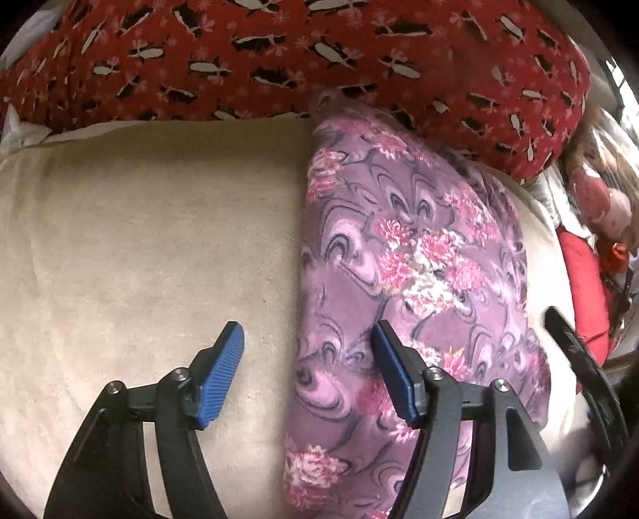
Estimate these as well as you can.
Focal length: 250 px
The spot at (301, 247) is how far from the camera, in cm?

Depth: 15.7 cm.

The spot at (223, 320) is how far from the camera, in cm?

Depth: 13.1 cm.

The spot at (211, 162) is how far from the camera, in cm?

Depth: 17.5 cm.

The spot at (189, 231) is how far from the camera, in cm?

Depth: 14.8 cm.

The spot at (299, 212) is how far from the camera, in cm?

Depth: 16.8 cm.

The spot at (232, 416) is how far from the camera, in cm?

Depth: 10.9 cm.

